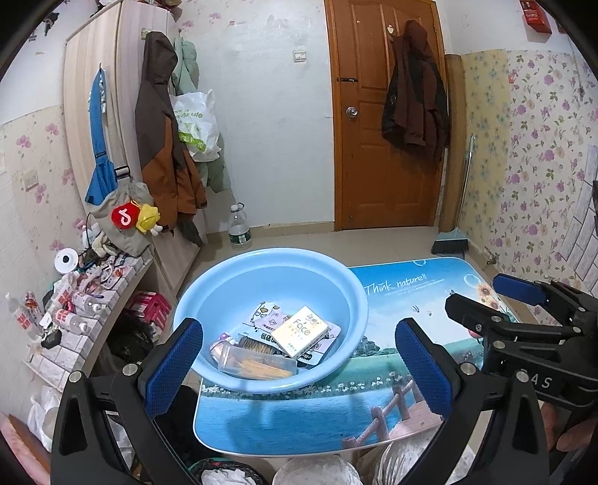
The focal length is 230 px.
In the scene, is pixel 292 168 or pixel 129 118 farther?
pixel 292 168

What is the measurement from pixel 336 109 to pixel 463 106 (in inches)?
37.80

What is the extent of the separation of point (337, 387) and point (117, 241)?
38.17 inches

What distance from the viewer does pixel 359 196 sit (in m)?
1.612

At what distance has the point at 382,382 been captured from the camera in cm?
26.4

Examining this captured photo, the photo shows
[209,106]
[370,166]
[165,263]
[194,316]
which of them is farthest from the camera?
[370,166]

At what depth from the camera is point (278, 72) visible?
3.649ft

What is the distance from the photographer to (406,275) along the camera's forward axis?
0.459 meters

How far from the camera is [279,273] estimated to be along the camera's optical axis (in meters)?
0.393

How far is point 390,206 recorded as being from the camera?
1.662 metres

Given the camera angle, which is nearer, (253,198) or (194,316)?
(194,316)

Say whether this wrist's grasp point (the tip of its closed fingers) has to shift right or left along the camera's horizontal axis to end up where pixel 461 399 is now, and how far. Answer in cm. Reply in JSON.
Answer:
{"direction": "right", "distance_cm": 5.2}

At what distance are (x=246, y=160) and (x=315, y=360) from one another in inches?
57.04

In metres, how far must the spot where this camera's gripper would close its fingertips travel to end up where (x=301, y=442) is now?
0.204

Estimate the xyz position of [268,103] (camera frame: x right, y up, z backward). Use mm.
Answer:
(-187, 951, -1231)

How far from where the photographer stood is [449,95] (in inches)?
43.08

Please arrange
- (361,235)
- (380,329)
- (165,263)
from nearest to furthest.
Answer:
1. (380,329)
2. (165,263)
3. (361,235)

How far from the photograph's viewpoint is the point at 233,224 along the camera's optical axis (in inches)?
62.37

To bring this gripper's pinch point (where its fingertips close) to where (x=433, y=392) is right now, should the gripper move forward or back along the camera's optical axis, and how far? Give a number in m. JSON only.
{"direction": "back", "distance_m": 0.067}

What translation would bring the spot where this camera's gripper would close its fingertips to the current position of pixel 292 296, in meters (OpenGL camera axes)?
(-0.009, -0.040, -0.263)

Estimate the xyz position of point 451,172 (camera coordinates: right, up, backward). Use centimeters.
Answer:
(114.7, 60.2, -136.6)

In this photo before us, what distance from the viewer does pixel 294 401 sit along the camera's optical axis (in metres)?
0.255

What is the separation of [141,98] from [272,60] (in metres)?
0.861

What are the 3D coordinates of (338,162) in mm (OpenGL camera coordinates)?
(271, 623, -1467)

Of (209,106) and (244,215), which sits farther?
(244,215)

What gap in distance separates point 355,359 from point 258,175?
1.431m

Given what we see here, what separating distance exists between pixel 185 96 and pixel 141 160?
412 millimetres
